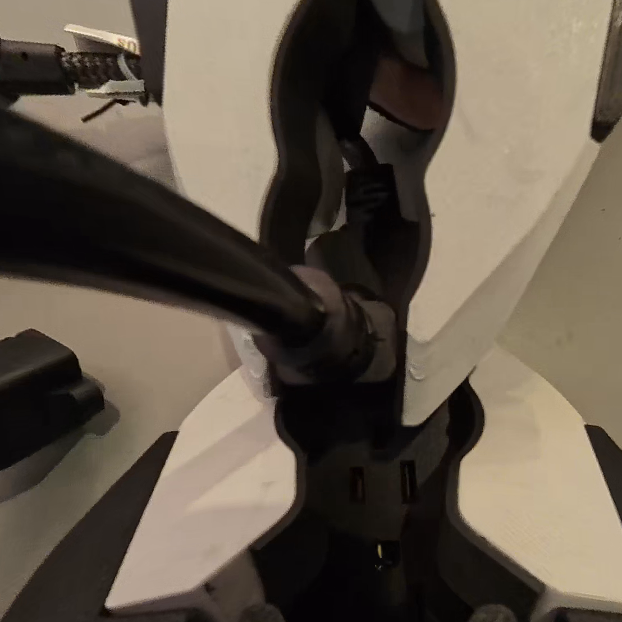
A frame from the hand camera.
The distance between the lens and the black power strip at (383, 511) is 128mm.
Between the black plug at (345, 345) and pixel (163, 233), the distance is 36mm.
The range from the camera to the black plug at (345, 345) is 71mm.
The camera sees pixel (48, 476) at a depth of 149mm.
